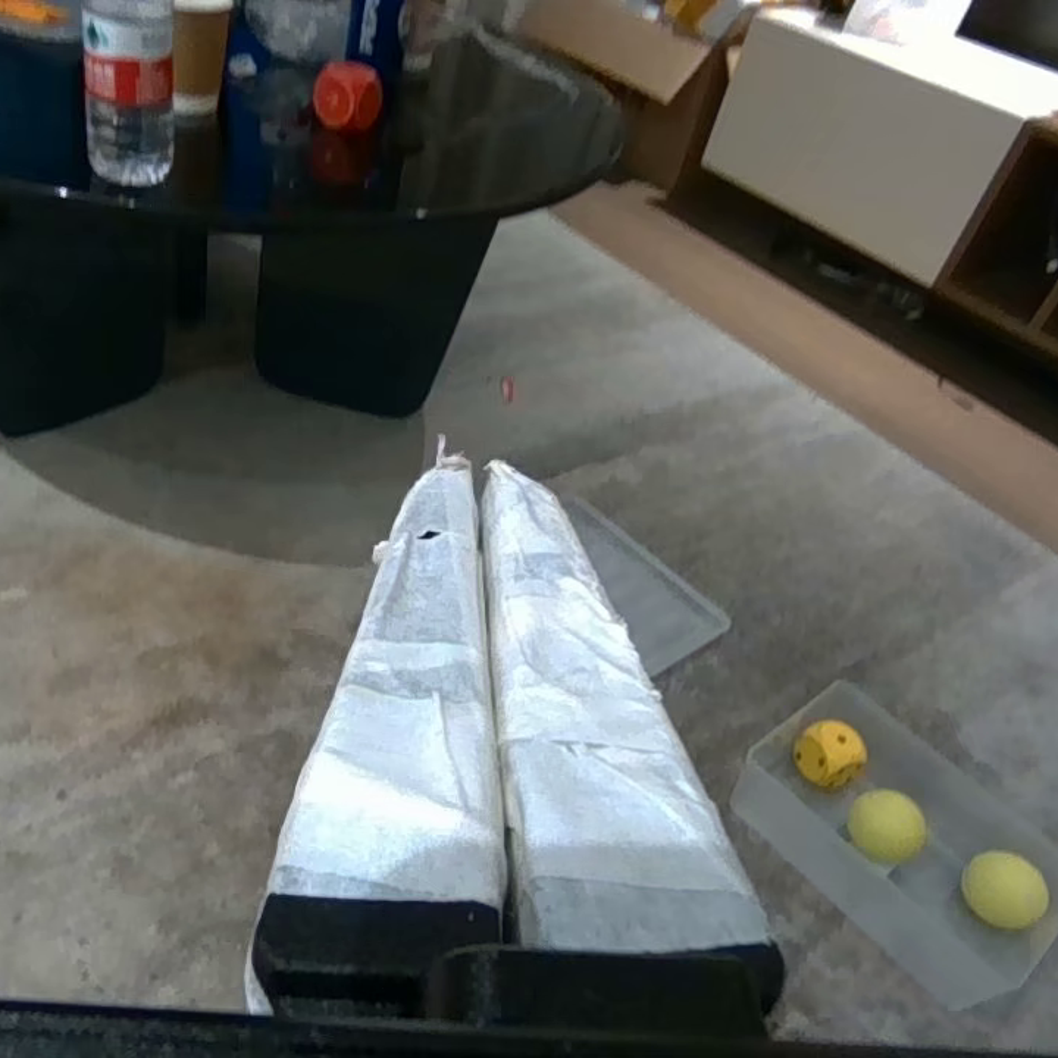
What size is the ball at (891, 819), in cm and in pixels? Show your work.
Actual size ≈ 6.6 cm
Opposite edges: (861, 850), (911, 800)
Size in pixels = √((911 - 861)² + (850 - 800)²) = 71 px
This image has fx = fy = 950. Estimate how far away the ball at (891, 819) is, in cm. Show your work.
Distance from the camera = focal length × actual size / size in pixels = 950 × 6.6 / 71 = 88.3 cm
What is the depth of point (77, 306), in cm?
109.9
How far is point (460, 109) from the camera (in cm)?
103.4
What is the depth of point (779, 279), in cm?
200.5
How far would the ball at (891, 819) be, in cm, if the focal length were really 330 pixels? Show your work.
Distance from the camera = focal length × actual size / size in pixels = 330 × 6.6 / 71 = 30.7 cm
